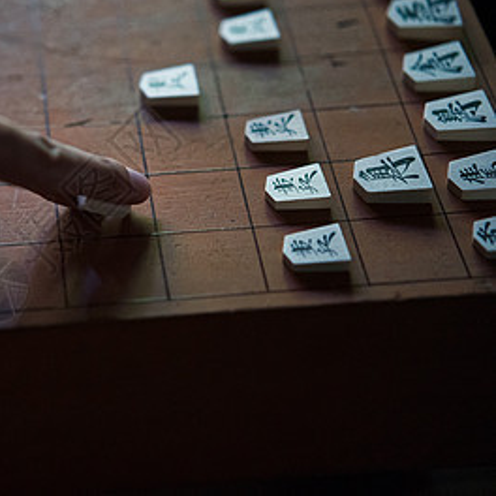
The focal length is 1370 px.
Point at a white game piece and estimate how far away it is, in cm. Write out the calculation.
Pixel: (393, 177)
Endpoints: (352, 175), (431, 179)
Size in the image = √((431 - 352)² + (179 - 175)²) = 79 px
Real size ≈ 2.9 cm
Distance = focal length × real size / size in the image = 1370 × 2.9 / 79 = 50.3 cm
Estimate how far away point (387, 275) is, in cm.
48.1
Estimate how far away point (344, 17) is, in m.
0.57
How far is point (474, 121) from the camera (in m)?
0.52
